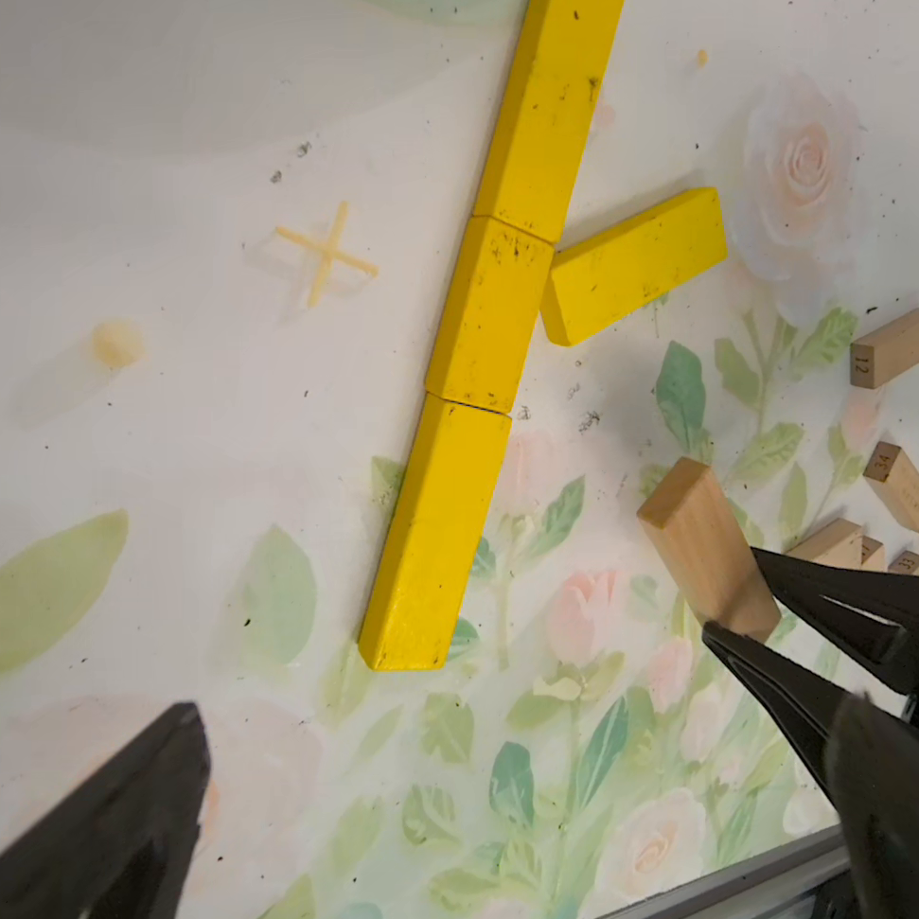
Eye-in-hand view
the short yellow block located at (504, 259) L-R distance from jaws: 0.3 inches left
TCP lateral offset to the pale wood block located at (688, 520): 2.3 inches right
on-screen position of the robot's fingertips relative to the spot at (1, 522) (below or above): below
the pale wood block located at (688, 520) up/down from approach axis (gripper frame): 2.3 inches down
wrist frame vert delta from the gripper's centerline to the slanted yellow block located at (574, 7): 3.8 inches up
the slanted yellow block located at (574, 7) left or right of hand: right
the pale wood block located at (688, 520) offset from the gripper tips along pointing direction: 4.8 inches
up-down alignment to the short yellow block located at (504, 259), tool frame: 1.0 inches up
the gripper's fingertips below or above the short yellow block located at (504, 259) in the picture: below
